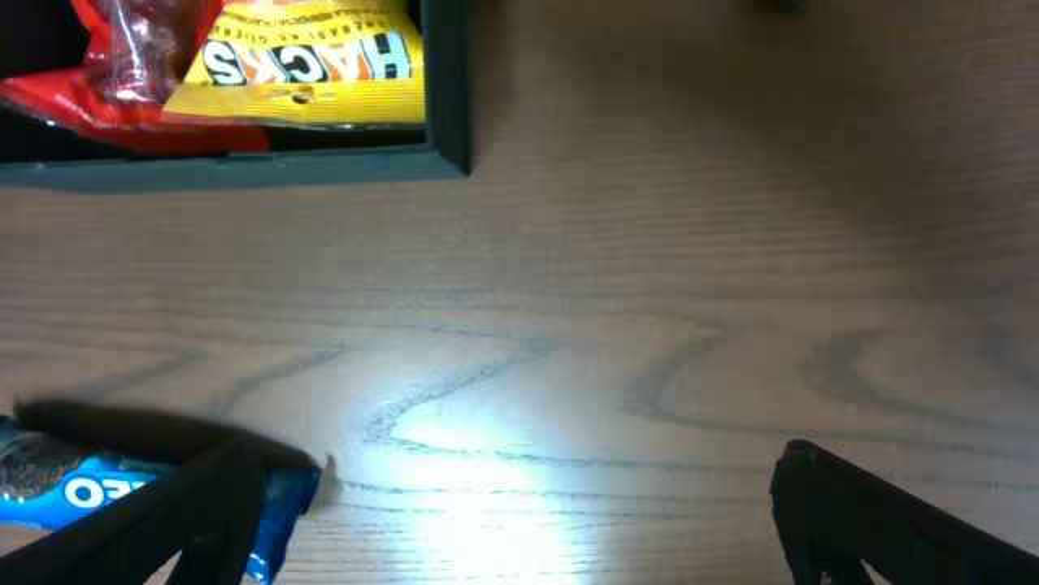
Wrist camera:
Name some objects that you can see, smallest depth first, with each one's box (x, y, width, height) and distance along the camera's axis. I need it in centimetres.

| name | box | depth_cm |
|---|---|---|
| yellow snack bag | [162, 0, 263, 127] | 21.5 |
| red snack bag | [0, 0, 269, 154] | 22.1 |
| black box | [0, 0, 471, 193] | 23.8 |
| blue Oreo snack package | [0, 416, 320, 167] | 25.1 |

